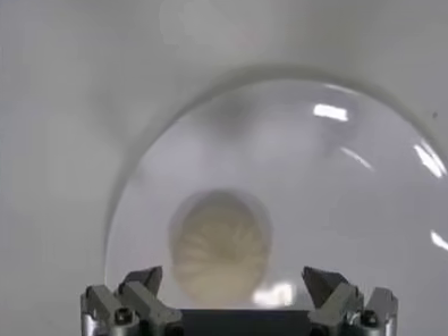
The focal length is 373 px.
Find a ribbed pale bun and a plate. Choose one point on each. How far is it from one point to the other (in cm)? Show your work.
Ribbed pale bun: pixel (220, 237), depth ≈ 32.4 cm
Plate: pixel (381, 260), depth ≈ 34.0 cm
Difference in the image plane ≈ 15.0 cm
Depth difference = 34.0 − 32.4 = 1.6 cm
Distance = √(difference in the image plane² + depth difference²) = √(15.0² + 1.6²) = 15.1 cm
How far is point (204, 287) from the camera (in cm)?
32.2
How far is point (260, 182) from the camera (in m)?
0.333
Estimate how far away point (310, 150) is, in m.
0.333
